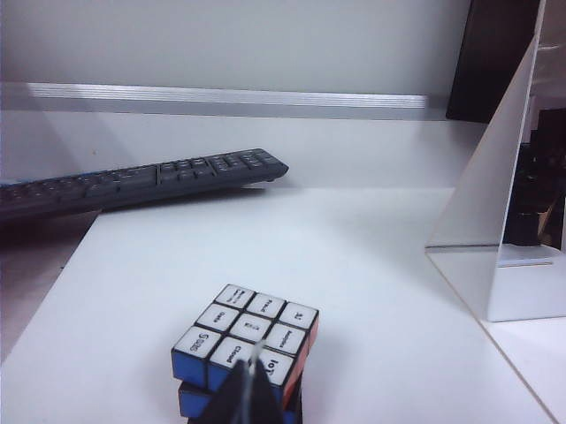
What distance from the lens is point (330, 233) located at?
1.384 ft

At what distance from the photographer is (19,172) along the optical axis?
561 mm

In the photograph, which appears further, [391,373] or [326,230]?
[326,230]

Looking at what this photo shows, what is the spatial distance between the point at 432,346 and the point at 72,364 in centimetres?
23.5

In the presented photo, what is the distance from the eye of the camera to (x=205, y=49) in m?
0.552

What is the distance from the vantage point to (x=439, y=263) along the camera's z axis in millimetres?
380

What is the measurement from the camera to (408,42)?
22.88 inches

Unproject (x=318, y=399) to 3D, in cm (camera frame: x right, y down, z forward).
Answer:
(1.7, 11.0, 23.6)

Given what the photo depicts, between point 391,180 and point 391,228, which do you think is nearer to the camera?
point 391,228

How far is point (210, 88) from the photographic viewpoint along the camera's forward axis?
57.0 centimetres

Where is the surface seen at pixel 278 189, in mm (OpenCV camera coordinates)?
(-16, -31, 523)

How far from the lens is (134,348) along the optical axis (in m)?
0.264

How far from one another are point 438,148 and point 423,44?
153mm

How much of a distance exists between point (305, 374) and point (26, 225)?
34.9 cm

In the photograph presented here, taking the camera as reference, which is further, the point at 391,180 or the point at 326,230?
the point at 391,180

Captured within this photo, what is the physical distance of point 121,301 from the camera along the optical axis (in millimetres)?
305

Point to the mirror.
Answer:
[504, 222]

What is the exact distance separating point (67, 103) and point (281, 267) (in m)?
0.391
